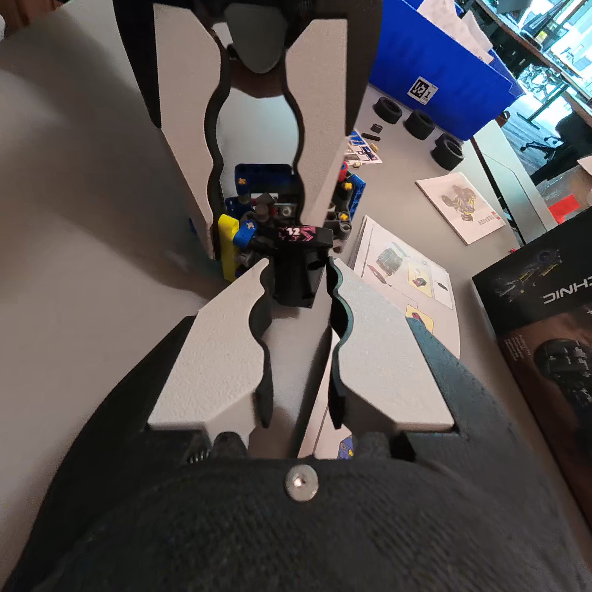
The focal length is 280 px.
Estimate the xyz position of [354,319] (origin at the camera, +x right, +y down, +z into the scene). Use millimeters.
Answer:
(19, 7, 92)

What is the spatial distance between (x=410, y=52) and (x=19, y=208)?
0.52 m

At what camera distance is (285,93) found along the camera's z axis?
0.12 metres

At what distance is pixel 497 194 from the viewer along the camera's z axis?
466 mm

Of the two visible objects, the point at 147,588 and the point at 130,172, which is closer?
the point at 147,588

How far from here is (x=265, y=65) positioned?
140 mm

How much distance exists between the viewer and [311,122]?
0.12 metres

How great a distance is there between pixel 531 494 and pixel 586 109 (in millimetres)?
2383

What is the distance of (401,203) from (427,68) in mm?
284

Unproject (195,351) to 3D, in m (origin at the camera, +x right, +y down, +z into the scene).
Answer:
(-0.028, 0.015, 0.082)

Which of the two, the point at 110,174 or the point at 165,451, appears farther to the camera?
the point at 110,174

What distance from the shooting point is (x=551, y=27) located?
2.76 meters

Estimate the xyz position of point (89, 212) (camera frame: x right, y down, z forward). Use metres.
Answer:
(-0.121, -0.049, 0.166)

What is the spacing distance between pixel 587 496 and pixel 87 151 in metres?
0.43

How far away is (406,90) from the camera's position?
0.46 meters

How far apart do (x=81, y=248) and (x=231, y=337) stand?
0.414 feet

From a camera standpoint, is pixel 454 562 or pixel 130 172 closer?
pixel 454 562

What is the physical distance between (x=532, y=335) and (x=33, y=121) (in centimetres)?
40.4

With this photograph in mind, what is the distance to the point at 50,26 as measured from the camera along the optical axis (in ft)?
0.72

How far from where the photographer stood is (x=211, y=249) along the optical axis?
0.15 m

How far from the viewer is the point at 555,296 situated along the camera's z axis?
0.23m
